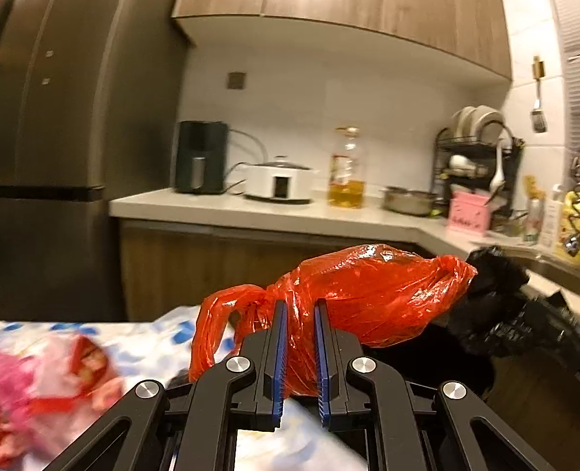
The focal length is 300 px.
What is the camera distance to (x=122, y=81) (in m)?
0.73

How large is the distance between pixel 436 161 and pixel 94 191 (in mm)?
1505

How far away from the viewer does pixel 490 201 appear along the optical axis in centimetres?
82.6

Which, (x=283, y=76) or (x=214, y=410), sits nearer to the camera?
(x=214, y=410)

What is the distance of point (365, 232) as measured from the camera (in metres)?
0.86

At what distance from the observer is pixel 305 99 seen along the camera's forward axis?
4.281 ft

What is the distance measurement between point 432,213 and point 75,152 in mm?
1417

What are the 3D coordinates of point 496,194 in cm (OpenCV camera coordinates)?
(79.6, -16.2, 92.9)

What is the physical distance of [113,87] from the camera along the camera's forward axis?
0.69 m

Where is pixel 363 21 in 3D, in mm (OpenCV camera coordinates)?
(275, -835, 900)

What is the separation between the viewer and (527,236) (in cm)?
85.4

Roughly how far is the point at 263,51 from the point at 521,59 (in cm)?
126.2

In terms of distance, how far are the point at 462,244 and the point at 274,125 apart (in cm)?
100.2

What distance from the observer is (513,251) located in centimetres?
75.2

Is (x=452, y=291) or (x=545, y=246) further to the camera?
(x=545, y=246)

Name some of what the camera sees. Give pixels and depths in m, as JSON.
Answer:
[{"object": "red bag", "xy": [367, 296], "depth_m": 0.128}]

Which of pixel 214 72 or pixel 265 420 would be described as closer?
pixel 265 420

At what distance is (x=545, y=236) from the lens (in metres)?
0.75
